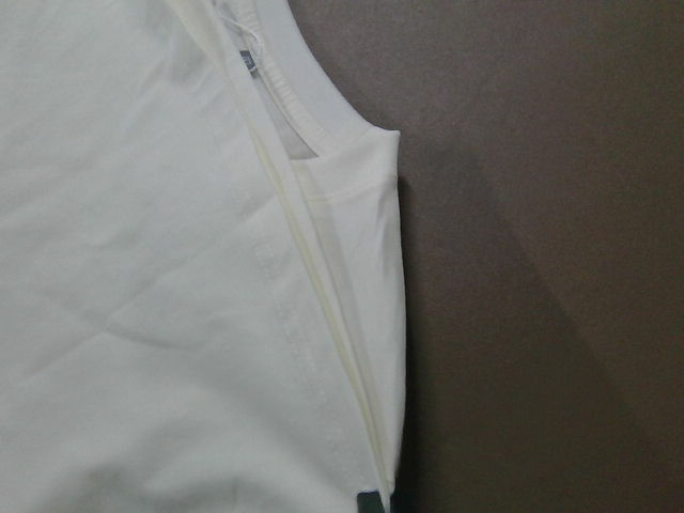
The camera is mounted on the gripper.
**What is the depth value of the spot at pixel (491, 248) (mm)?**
218 millimeters

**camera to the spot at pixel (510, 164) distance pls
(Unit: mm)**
222 millimeters

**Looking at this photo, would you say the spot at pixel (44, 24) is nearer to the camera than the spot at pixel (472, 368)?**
no

